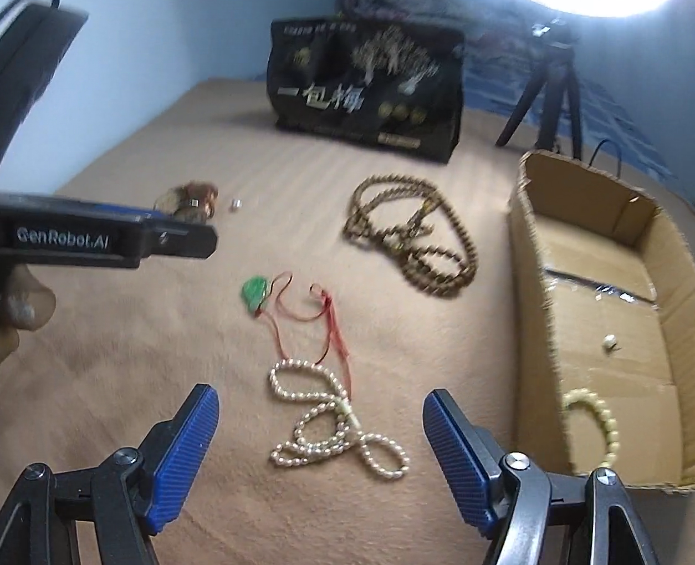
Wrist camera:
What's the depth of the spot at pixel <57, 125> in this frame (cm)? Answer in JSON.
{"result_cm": 33.5}
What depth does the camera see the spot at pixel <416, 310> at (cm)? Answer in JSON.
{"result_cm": 22.4}
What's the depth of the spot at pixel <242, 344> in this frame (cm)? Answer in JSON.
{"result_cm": 20.8}
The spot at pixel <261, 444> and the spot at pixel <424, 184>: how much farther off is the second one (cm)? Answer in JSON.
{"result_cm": 15.1}
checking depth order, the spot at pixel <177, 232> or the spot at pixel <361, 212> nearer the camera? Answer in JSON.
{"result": "spot at pixel <177, 232>"}
